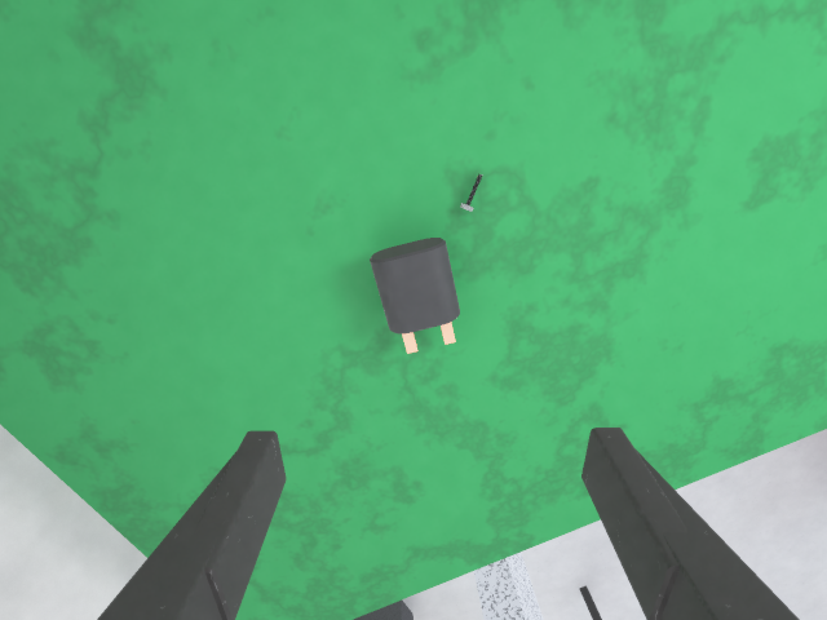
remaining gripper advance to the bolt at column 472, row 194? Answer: Roughly 5.6 in.
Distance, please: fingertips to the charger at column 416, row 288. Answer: That's about 4.6 in.
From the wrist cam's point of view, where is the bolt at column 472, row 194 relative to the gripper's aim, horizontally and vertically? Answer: Just 1.0 in right and 1.5 in up.
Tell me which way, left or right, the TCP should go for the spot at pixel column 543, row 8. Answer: That's right.
